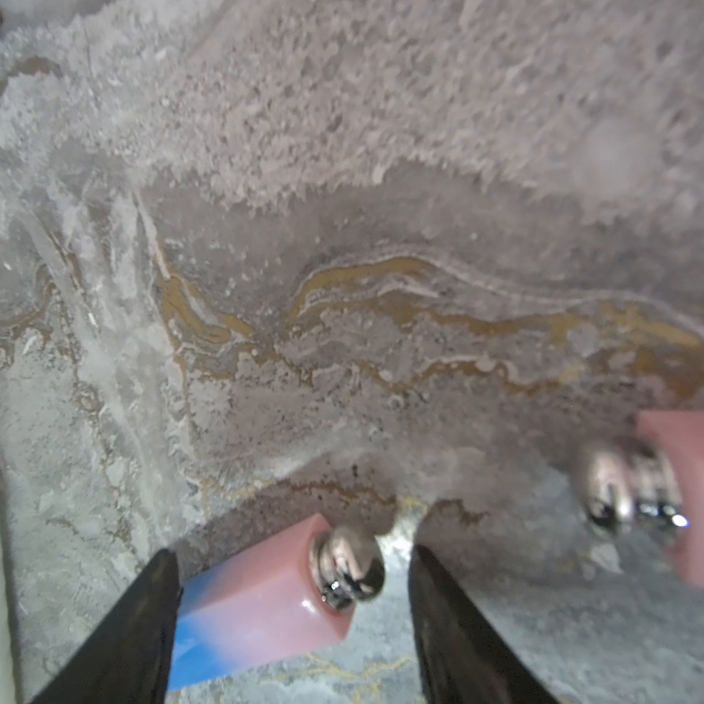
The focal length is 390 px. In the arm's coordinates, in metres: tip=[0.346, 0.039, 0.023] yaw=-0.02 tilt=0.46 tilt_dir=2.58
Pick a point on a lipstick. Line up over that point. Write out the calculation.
Lipstick: pixel (271, 597)
Where the gripper would land: (298, 571)
Error right in the image: about -0.004 m
Error up in the image: about -0.001 m
Image right, in the arm's axes = (cos(yaw), sin(yaw)) = (cos(-0.02), sin(-0.02)) = (1.000, -0.020)
Image up, in the arm's axes = (-sin(yaw), cos(yaw)) = (0.020, 1.000)
Move = error right * image right + error up * image up = -0.004 * (1.000, -0.020) + (-0.001) * (0.020, 1.000) = (-0.004, -0.001) m
New position = tip + move = (0.346, 0.039) + (-0.004, -0.001) = (0.342, 0.038) m
Distance to move = sqrt((-0.004)^2 + (-0.001)^2) = 0.004 m
Lined up before moving (within 0.02 m)? 0.004 < 0.02, so yes
